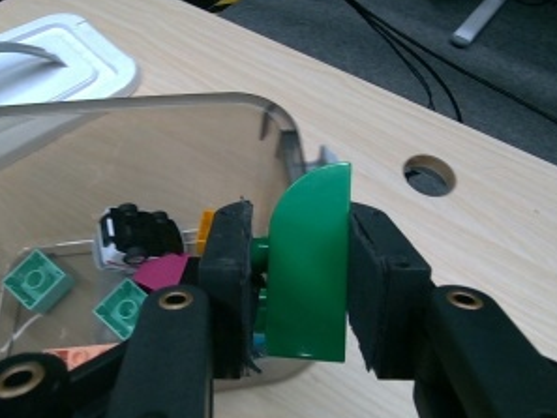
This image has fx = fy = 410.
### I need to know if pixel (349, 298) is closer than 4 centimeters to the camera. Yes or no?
no

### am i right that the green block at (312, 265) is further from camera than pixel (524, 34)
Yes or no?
no

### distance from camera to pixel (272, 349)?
Pixel (272, 349) sits about 10.2 centimeters away.

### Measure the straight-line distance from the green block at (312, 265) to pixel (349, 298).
I'd say 1.2 centimeters.

